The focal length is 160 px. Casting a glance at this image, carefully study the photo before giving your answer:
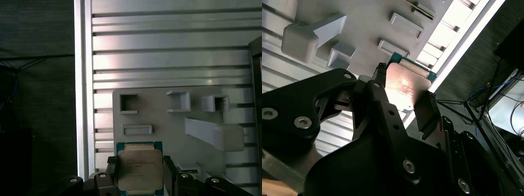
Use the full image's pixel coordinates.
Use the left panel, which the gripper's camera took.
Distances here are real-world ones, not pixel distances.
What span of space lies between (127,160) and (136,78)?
0.205 metres

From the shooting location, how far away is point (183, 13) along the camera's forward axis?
33.6cm

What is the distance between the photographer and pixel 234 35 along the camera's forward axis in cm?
33.2

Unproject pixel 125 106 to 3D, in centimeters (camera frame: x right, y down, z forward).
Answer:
(-0.9, 1.3, 32.2)

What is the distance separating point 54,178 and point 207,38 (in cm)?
127.6

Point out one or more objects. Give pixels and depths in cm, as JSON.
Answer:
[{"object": "cpu", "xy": [139, 165], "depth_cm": 15.3}]

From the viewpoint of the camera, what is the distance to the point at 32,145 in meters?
1.152

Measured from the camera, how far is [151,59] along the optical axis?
1.091 ft

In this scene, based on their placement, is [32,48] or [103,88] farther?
[32,48]

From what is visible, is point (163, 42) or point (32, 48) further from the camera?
point (32, 48)

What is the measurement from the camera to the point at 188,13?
0.336 m

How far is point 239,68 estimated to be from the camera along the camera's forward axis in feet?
1.085

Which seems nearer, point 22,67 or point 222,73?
point 222,73

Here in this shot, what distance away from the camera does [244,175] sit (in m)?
0.319

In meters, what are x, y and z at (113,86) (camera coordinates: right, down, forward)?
(-0.033, -0.028, 0.332)

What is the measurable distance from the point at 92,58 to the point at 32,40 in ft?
3.779

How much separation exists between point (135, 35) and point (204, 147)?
0.264 meters

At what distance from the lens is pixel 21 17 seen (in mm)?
1228
